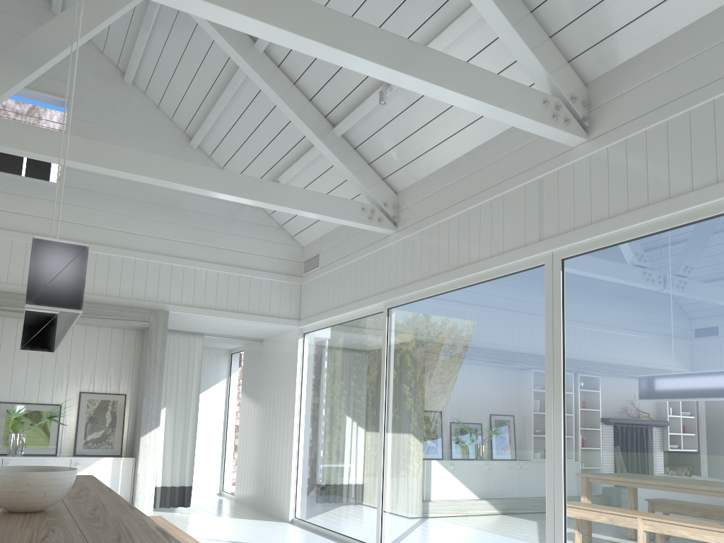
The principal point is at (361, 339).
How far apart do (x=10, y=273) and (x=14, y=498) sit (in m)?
4.56

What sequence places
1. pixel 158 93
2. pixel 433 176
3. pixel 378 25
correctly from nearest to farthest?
pixel 378 25 < pixel 433 176 < pixel 158 93

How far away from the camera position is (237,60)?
5.50 metres

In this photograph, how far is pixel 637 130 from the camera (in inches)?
146

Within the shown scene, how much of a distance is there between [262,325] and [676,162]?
538cm

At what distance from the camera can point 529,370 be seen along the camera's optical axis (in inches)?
171

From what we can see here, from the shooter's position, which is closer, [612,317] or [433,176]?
[612,317]

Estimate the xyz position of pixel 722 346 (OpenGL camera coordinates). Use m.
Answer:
(1.83, -0.03, -3.16)

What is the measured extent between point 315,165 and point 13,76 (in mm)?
2849

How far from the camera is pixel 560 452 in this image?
13.1 ft

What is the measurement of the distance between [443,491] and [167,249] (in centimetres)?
430

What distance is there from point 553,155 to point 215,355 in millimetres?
7453

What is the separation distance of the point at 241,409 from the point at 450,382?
17.3ft

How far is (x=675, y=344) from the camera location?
3394 millimetres

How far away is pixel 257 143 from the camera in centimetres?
680

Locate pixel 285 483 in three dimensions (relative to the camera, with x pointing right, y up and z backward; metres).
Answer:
(-0.97, -1.81, -7.85)

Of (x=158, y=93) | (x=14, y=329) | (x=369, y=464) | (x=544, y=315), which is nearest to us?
(x=544, y=315)

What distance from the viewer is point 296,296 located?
7.98m

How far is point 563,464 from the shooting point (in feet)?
13.1

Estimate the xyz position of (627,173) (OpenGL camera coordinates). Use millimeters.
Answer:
(1597, 1000, -3748)

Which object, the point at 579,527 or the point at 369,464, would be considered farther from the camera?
the point at 369,464

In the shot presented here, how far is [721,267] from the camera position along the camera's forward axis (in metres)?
3.21

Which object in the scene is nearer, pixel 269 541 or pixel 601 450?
pixel 601 450
